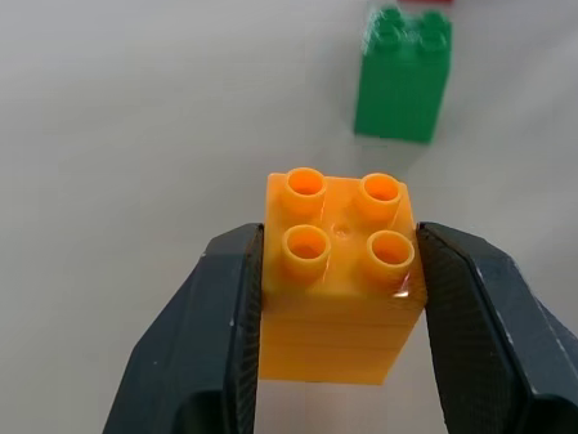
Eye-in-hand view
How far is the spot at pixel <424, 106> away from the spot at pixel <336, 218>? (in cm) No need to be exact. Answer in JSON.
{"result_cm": 10}

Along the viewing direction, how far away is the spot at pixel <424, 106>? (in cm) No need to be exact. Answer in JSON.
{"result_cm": 19}

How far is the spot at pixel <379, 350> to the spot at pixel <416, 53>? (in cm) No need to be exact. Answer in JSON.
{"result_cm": 12}

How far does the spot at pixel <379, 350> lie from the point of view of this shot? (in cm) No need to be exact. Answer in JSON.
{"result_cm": 11}

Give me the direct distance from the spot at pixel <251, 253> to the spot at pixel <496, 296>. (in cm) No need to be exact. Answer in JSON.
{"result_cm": 4}

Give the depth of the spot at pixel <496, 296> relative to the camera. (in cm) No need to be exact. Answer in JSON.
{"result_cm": 7}

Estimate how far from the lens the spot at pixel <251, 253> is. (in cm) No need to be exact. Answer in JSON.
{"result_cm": 9}

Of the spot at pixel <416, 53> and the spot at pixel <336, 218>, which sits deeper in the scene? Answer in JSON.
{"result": "spot at pixel <416, 53>"}

